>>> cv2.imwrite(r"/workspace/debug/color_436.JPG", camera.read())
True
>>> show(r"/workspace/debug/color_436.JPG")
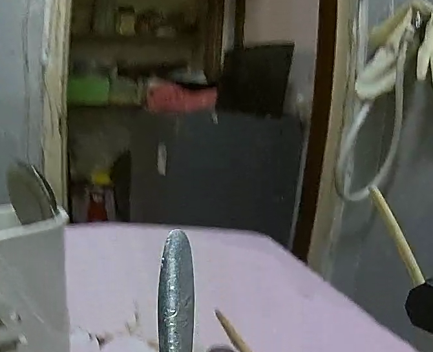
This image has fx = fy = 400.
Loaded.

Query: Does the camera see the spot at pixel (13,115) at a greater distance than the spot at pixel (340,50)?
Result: No.
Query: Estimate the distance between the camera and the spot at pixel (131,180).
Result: 167.7 cm.
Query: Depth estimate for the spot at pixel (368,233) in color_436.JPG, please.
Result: 106.4 cm.
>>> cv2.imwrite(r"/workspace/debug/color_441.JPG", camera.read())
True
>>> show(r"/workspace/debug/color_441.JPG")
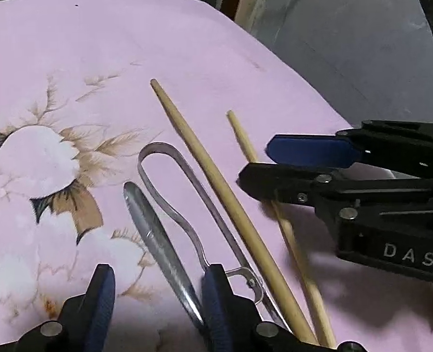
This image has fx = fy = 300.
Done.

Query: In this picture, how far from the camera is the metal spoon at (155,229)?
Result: 13.4 cm.
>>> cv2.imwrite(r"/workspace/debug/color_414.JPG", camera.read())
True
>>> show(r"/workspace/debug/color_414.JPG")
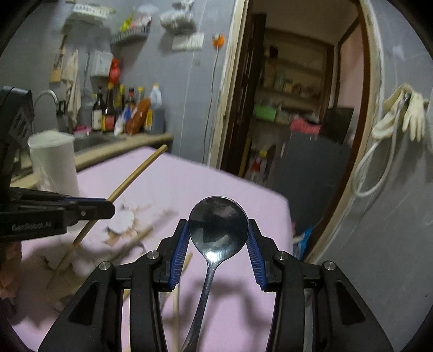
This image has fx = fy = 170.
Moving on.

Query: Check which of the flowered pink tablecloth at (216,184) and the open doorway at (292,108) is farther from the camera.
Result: The open doorway.
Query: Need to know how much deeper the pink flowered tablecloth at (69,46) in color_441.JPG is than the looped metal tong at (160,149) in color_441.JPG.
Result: 4.1 cm.
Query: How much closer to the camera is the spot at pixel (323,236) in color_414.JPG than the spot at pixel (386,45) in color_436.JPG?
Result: 13.8 cm.
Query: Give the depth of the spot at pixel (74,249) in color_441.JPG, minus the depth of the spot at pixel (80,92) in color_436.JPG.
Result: -172.9 cm.
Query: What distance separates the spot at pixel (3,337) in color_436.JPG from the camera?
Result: 14.5 cm.
